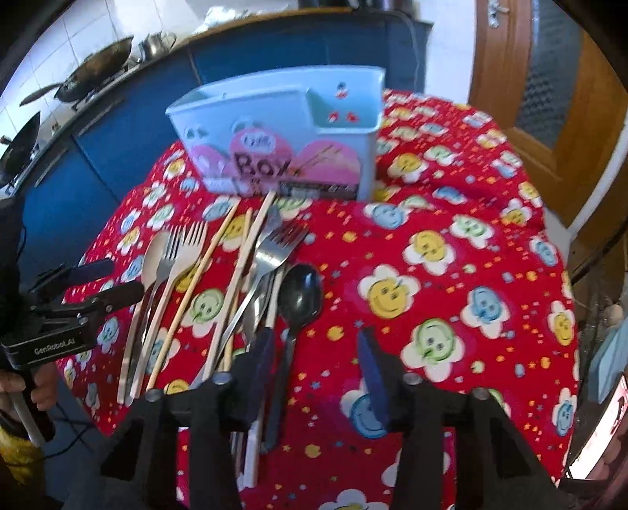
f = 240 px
**Estimate how far from the lens point 290,260 is. A rough figure will do. Spell it out.**
one hundred seventy-three millimetres

**i need the depth for the black spoon located at 300,294
A rough figure will do. Spell it out.**
one hundred fifty-two millimetres

**point 148,177 further from lens than point 282,445
Yes or no?**
yes

**From the camera, how far is point 427,396? A rough figure will do. Spell it out.**
sixty-five millimetres

**Find which of point 276,143 and point 304,221 lies farther from the camera.**
point 304,221

**How far apart, point to point, are point 206,169 and point 304,221? A rough figure will do. Spell it out.**
one hundred twenty millimetres

**Depth estimate for point 206,169, please. A rough figure will do. Spell it out.**
two hundred ten millimetres

**Between the black spoon located at 300,294 and point 148,177, how far is it? A rough figure will do. Spell it out.**
three hundred sixty-eight millimetres

